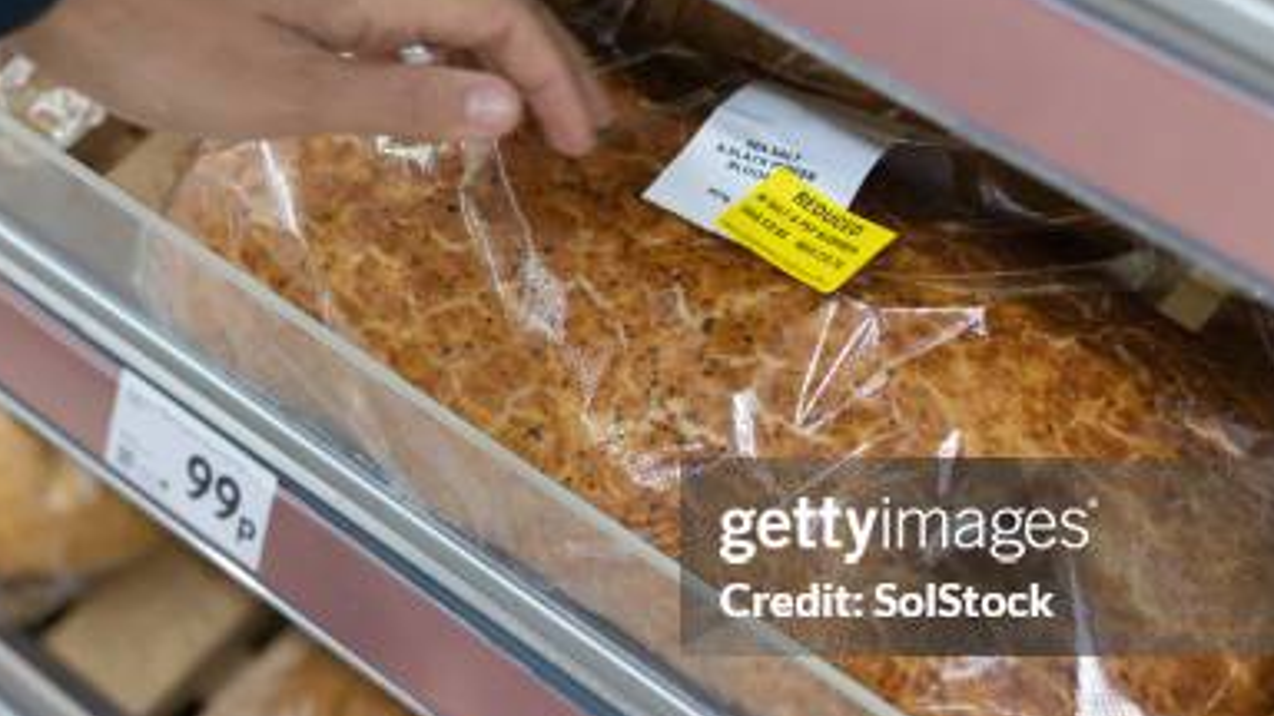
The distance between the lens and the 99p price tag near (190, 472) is 76 centimeters.
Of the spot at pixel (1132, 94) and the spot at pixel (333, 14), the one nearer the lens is the spot at pixel (1132, 94).
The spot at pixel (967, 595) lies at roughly 67 centimeters from the camera.
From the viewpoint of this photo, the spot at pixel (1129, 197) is 55 centimeters away.
